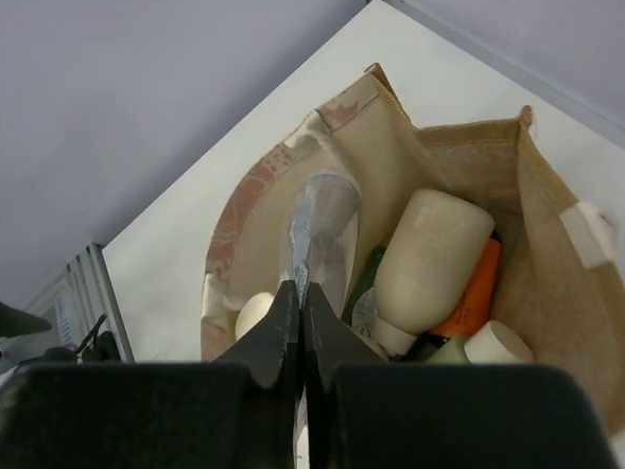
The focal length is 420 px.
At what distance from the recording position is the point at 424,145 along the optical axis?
0.34 metres

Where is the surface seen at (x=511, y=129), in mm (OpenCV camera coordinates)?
(129, -67, 268)

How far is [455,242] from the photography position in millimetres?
393

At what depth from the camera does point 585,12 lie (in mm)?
401

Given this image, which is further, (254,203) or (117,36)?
(117,36)

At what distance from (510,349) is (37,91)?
2.208ft

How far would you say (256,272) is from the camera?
354 millimetres

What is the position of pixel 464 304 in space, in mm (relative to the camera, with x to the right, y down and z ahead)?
(151, 69, 414)

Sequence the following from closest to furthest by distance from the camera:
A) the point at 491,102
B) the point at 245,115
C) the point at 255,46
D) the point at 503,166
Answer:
1. the point at 503,166
2. the point at 491,102
3. the point at 255,46
4. the point at 245,115

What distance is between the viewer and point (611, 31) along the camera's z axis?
1.293 feet

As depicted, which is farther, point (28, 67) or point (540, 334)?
point (28, 67)

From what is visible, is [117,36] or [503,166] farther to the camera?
[117,36]

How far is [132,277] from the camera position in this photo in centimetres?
73.6

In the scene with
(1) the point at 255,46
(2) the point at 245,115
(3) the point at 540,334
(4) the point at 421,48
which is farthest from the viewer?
(2) the point at 245,115

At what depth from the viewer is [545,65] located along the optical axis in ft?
1.67

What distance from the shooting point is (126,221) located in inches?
32.30

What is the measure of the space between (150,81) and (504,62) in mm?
524

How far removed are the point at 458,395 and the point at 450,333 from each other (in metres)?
0.40

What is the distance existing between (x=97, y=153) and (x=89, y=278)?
25.2 centimetres

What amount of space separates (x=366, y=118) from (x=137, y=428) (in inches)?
13.24

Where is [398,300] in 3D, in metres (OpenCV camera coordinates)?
(0.083, 0.064, 0.402)

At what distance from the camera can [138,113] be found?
0.68 metres
